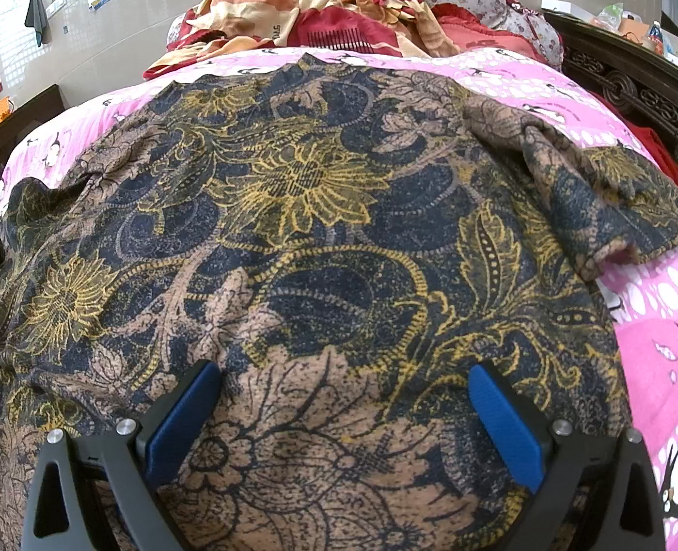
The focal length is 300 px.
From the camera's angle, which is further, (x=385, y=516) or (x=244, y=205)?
(x=244, y=205)

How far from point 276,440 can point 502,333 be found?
9.3cm

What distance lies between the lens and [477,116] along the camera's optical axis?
0.529 ft

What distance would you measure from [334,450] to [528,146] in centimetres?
16.9

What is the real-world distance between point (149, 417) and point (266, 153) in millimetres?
161

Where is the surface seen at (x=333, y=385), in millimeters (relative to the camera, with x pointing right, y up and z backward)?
(-2, -38, -98)

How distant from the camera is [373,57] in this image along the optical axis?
31.9 centimetres

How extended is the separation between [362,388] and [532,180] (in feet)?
0.51

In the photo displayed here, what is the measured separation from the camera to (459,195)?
0.15 metres

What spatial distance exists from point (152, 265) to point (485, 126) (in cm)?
21.7

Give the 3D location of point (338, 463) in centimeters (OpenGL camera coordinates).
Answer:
(-0.1, -6.0, -8.1)

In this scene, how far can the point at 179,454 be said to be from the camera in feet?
0.22

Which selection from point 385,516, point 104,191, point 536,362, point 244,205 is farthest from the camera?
point 104,191

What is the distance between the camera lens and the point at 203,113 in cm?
20.0

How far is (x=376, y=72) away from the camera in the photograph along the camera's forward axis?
213mm

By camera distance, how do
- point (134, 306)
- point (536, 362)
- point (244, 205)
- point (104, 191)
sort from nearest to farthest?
point (536, 362), point (134, 306), point (244, 205), point (104, 191)

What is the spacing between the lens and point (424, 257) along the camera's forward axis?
0.440 feet

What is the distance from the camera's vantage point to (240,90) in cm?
20.4

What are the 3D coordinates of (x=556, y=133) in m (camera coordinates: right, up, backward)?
(0.131, 0.087, -0.128)

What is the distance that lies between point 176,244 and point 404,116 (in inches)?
6.65

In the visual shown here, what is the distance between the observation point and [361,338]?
0.11 m

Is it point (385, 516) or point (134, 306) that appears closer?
point (385, 516)

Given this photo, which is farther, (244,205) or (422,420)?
(244,205)
